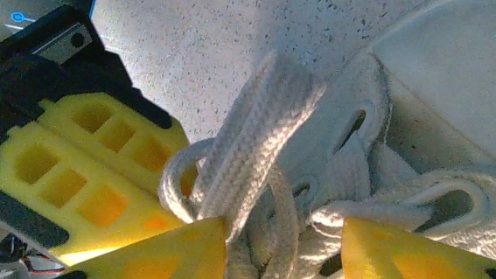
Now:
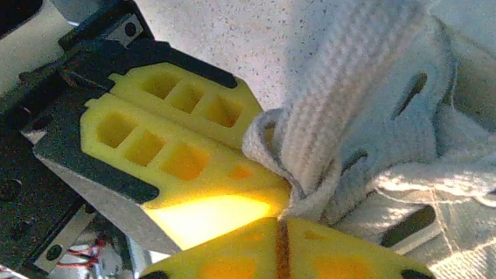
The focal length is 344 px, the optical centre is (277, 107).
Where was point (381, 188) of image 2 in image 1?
[318, 223]
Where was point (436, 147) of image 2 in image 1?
[370, 184]
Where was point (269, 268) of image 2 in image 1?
on the gripper
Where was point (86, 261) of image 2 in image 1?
[61, 266]
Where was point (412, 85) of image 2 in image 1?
[353, 120]
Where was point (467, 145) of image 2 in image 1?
[395, 186]
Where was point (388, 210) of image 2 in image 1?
[325, 243]
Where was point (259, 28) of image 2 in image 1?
[227, 40]
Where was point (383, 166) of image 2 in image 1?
[321, 202]
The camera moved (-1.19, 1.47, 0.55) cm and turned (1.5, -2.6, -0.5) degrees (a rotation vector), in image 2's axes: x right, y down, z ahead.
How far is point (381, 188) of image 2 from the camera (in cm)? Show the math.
Same point in image 1: (318, 223)
Lens distortion: small
With the camera's turn undone = (318, 223) rotated by (-1.5, 2.6, 0.5) degrees = (333, 234)
Parallax in x = 333 - 381 = -48 px
Pixels from centre = 333 - 277 = 56 px
Depth = (focal length · move right - pixels from centre · move ahead) / parallax = (344 · (-1.19) - 56 · 0.55) / (-48) = (-409.36 - 30.8) / (-48) = -440.16 / (-48) = 9.2 cm
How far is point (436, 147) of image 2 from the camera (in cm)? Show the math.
Same point in image 1: (370, 184)
Lens distortion: small
With the camera's turn undone = (370, 184) rotated by (-1.5, 2.6, 0.5) degrees = (387, 196)
Parallax in x = 387 - 436 = -49 px
Pixels from centre = 387 - 277 = 110 px
Depth = (focal length · move right - pixels from centre · move ahead) / parallax = (344 · (-1.19) - 110 · 0.55) / (-49) = (-409.36 - 60.5) / (-49) = -469.86 / (-49) = 9.6 cm
